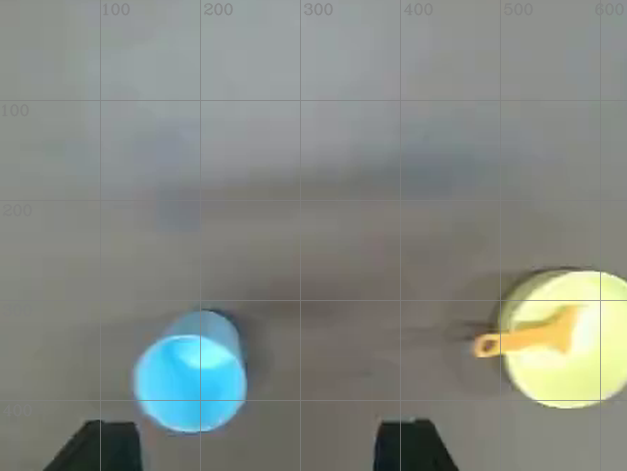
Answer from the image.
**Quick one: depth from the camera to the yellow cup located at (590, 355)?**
48.2 centimeters

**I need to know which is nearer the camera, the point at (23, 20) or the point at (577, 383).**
the point at (23, 20)

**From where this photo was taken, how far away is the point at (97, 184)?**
43.0 centimeters

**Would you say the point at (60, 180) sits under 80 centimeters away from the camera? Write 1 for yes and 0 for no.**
1

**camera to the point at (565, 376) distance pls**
48.0 centimeters

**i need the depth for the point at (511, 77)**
44.2 centimeters

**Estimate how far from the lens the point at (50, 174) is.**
42.6 centimeters

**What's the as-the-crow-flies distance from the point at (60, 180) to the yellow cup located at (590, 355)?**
46.9 centimeters

